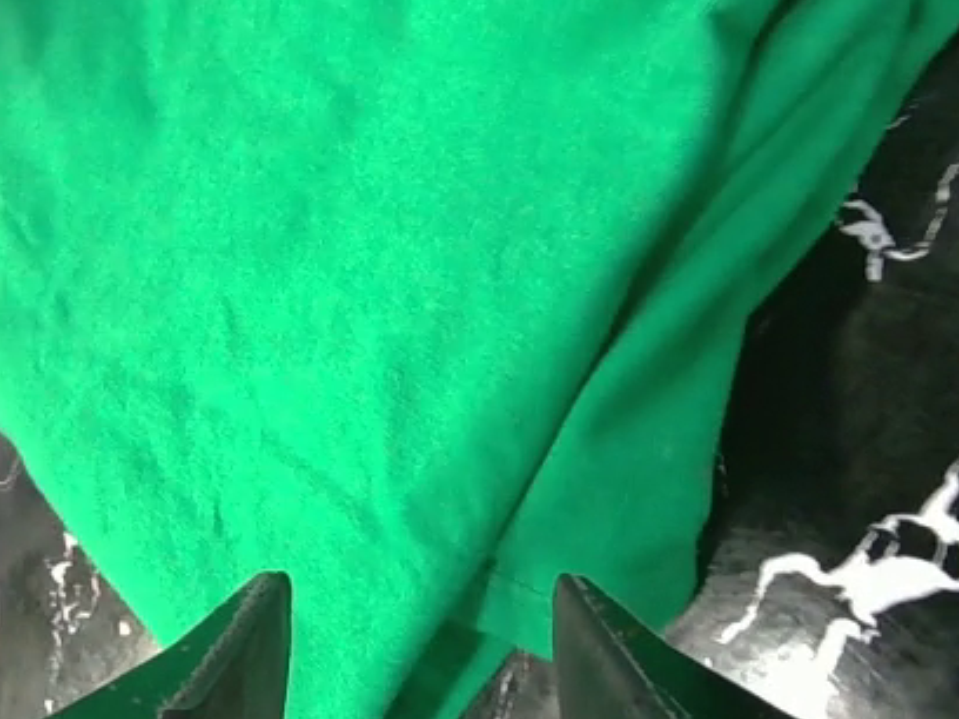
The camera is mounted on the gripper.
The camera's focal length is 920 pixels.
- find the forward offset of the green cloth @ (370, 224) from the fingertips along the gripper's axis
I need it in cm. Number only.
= 7.2
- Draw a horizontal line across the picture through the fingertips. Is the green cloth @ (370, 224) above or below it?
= above
